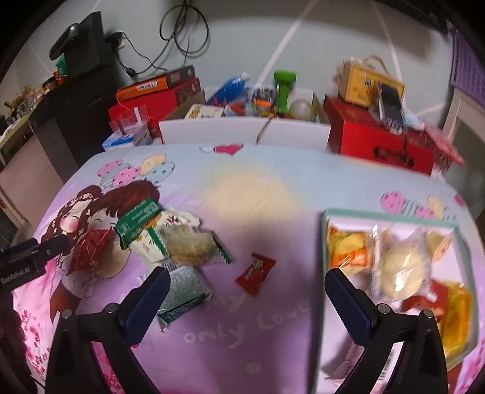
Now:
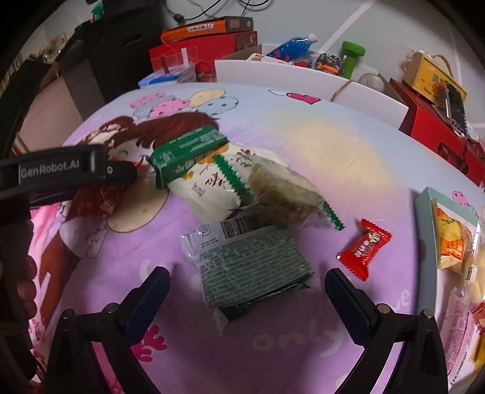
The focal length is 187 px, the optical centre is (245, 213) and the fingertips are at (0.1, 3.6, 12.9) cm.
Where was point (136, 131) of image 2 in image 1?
[104, 201]
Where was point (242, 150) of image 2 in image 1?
[169, 216]
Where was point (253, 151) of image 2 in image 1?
[176, 215]
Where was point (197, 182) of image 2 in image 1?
[145, 243]
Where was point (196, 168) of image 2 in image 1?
[143, 233]
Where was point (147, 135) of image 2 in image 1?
[112, 204]
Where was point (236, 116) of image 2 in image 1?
[173, 181]
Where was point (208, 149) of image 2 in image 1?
[149, 218]
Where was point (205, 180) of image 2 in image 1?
[148, 241]
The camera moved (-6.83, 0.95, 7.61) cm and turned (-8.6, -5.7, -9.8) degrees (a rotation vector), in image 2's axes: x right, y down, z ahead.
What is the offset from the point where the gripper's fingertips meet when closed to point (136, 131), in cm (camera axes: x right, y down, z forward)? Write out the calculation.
Match in image 1: (104, 201)
Lens distortion: too large to triangulate
Depth ≈ 21.2 cm
Right of the camera ≈ -15.4 cm
Down from the camera ≈ -11.6 cm
Offset = (right, down, depth) - fingertips = (-15.4, -11.6, 21.2) - (0.1, 3.6, 12.9) = (-15.5, -15.2, 8.3) cm
Would the fingertips close on that exact spot? no
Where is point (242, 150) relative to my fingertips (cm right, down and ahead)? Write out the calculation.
Match in image 1: (169, 216)
Lens distortion: too large to triangulate
Depth ≈ 15.5 cm
Right of the camera ≈ -0.3 cm
Down from the camera ≈ -5.5 cm
Offset = (right, down, depth) - fingertips = (-0.3, -5.5, 15.5) - (0.1, 3.6, 12.9) = (-0.4, -9.1, 2.6) cm
Would the fingertips close on that exact spot? no
